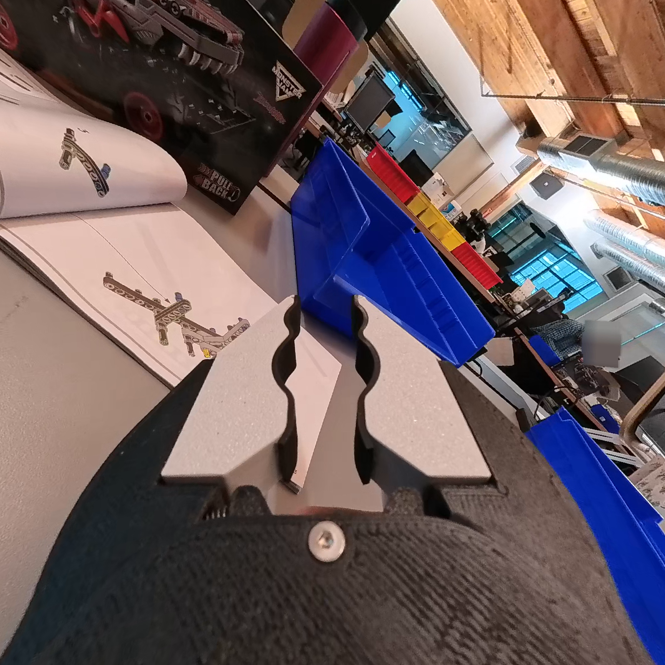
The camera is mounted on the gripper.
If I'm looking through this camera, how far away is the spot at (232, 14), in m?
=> 0.216 m
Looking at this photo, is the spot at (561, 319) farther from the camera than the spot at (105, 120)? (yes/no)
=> yes
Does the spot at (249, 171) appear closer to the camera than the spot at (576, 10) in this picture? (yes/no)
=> yes
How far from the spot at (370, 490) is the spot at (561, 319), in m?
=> 3.898 m
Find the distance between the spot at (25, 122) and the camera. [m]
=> 0.140 m
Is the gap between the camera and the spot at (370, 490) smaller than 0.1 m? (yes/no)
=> no
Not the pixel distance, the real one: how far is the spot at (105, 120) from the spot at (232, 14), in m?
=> 0.132 m
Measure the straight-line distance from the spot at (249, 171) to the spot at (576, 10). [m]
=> 6.002 m
